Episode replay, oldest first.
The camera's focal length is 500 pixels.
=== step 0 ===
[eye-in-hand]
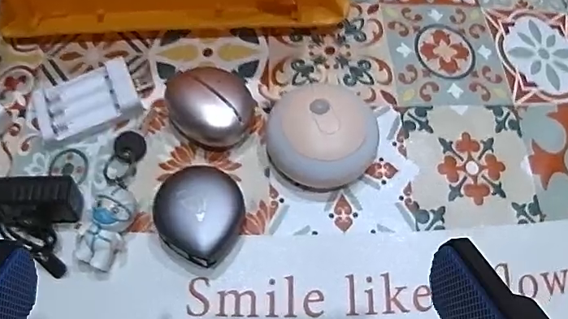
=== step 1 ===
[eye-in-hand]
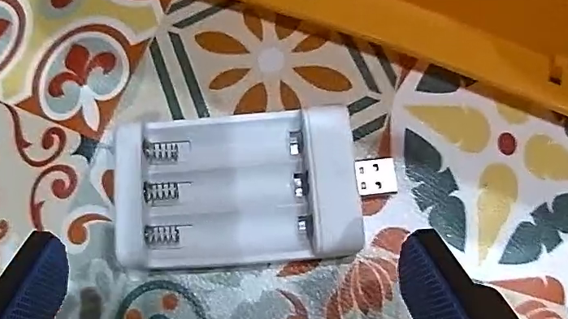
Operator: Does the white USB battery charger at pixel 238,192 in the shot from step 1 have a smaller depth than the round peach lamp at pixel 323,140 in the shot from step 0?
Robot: Yes
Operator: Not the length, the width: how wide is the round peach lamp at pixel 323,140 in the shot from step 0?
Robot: About 2.8 inches
